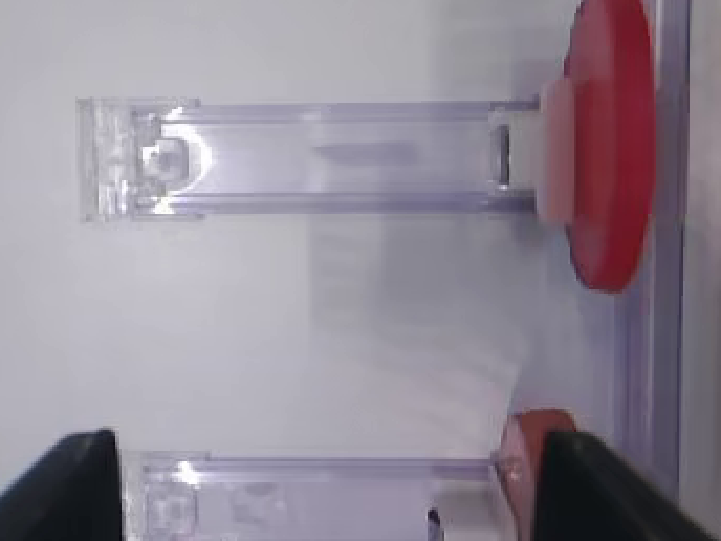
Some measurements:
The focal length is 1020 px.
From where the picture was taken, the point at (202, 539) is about 33.8cm away.
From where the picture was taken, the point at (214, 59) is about 31.6cm away.
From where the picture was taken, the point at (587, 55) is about 26.2cm away.
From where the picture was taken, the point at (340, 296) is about 32.7cm away.
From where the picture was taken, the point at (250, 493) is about 33.5cm away.
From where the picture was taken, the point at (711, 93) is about 31.5cm away.
